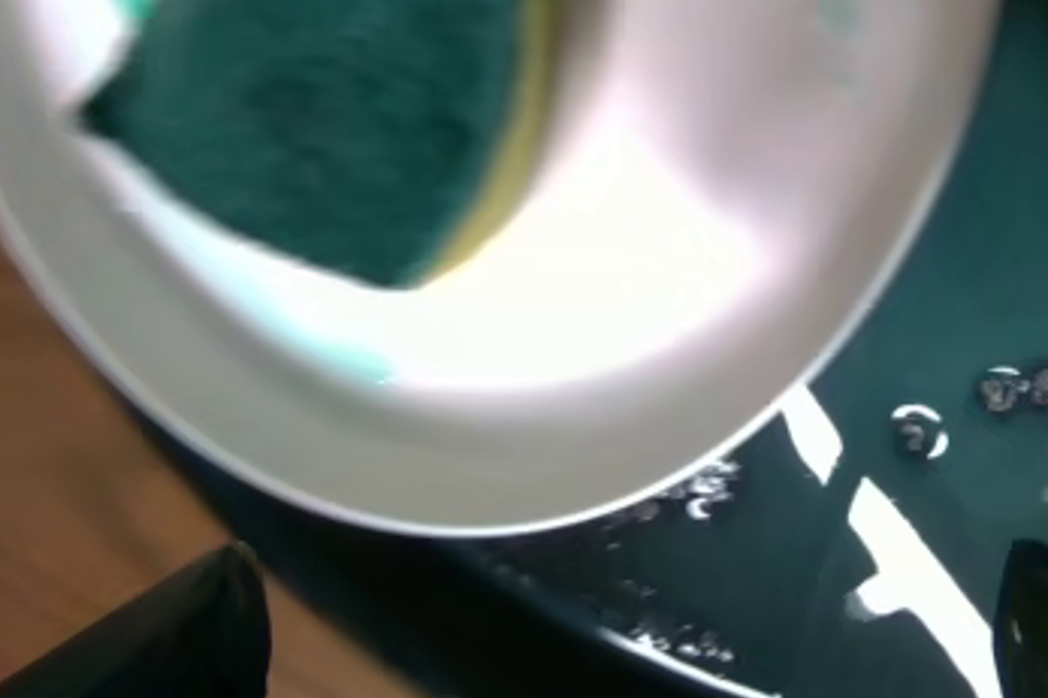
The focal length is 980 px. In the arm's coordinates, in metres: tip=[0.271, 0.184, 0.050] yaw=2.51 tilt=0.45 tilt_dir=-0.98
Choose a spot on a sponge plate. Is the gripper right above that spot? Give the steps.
Sponge plate: at (687, 210)
Going straight down, the gripper lands at: (752, 445)
Error right in the picture: about -0.015 m
Error up in the picture: about 0.029 m
Picture right, in the arm's axes = (cos(yaw), sin(yaw)) = (cos(2.51), sin(2.51)) = (-0.807, 0.590)
Picture up, in the arm's axes = (-sin(yaw), cos(yaw)) = (-0.590, -0.807)
Move = error right * picture right + error up * picture up = -0.015 * (-0.807, 0.590) + 0.029 * (-0.590, -0.807) = (-0.005, -0.032) m
New position = tip + move = (0.271, 0.184) + (-0.005, -0.032) = (0.266, 0.152) m
Length of the move = sqrt((-0.005)^2 + (-0.032)^2) = 0.032 m
Lined up (within 0.02 m)? 0.032 >= 0.02, so no
